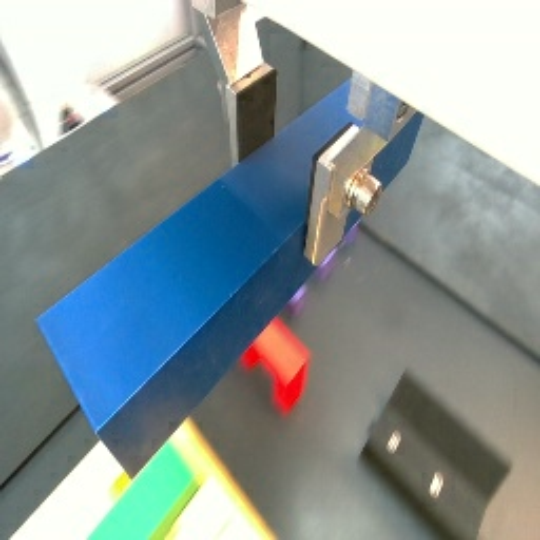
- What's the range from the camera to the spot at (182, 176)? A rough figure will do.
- 46 centimeters
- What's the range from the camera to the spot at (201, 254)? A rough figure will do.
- 13 centimeters
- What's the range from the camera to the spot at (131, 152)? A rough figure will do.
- 43 centimeters
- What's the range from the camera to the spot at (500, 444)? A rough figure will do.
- 37 centimeters
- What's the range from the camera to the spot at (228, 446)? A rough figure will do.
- 38 centimeters
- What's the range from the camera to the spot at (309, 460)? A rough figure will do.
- 37 centimeters
